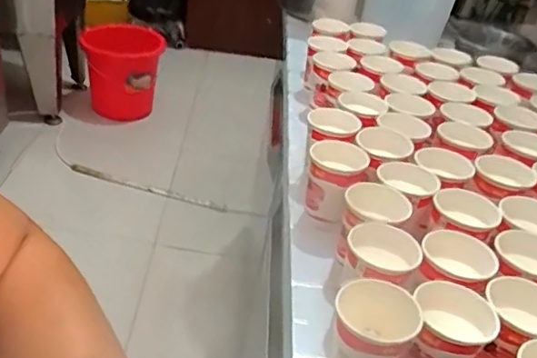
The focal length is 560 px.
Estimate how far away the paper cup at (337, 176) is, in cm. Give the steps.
Opposite edges: (336, 140), (336, 222)
Real size ≈ 9.8 cm
Size in the image = 222 − 140 = 82 px
Depth = focal length × real size / size in the image = 560 × 9.8 / 82 = 66.9 cm
